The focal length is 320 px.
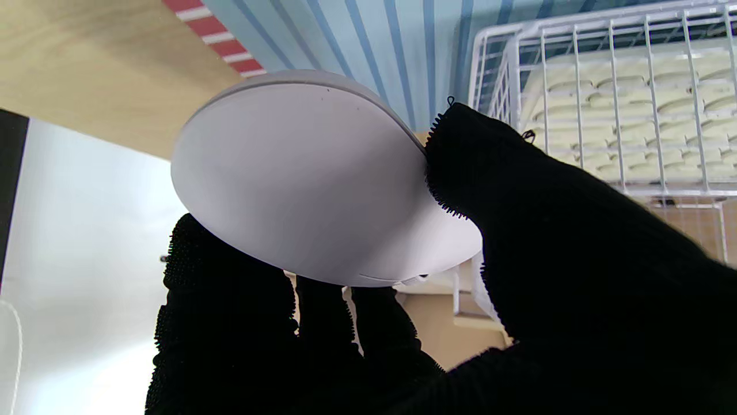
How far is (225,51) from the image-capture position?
7.70 inches

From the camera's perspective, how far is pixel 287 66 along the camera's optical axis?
0.688ft

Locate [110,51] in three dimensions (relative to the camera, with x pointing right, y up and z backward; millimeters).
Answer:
(-160, 102, -201)

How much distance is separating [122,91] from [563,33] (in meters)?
0.31

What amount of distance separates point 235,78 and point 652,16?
9.28 inches

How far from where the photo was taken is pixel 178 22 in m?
0.17

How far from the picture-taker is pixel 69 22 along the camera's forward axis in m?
0.17

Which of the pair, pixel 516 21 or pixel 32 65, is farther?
pixel 32 65

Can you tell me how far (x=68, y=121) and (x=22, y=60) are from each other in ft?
0.42

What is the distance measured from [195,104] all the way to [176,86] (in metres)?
0.03

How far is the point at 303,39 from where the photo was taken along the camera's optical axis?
182 millimetres

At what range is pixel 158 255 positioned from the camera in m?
0.71

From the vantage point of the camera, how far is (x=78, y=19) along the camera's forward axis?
17.2 centimetres

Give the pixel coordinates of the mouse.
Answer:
[304,179]

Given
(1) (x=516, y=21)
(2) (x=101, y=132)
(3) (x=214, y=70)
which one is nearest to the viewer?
(1) (x=516, y=21)

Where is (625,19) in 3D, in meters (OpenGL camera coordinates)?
(0.117, 0.083, -0.135)

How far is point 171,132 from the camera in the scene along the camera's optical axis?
1.136ft

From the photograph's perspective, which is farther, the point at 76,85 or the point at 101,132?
the point at 101,132
